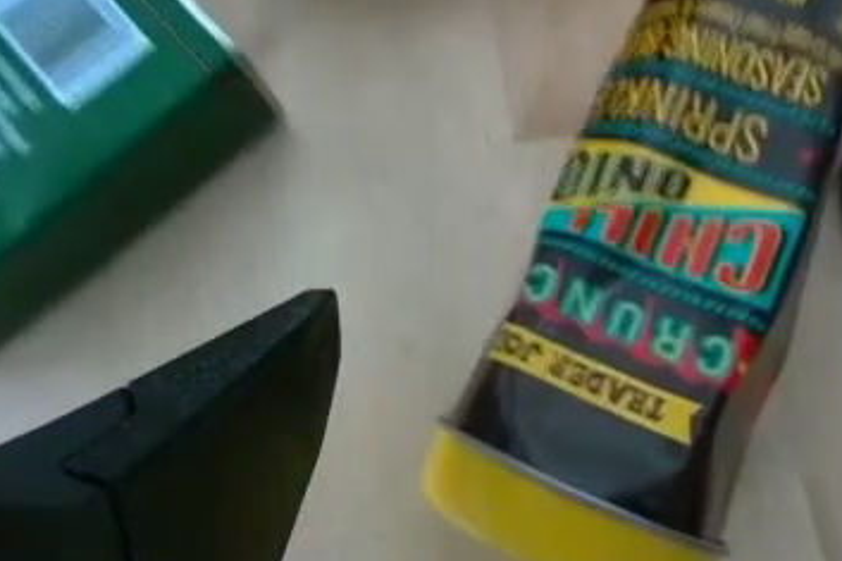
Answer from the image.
- Which way should the camera pan to push the dark seasoning jar further from the centre of the view, right or left?
- left
- Seen through the back of a slide of this image, which side holds the dark seasoning jar, left or right?
- left
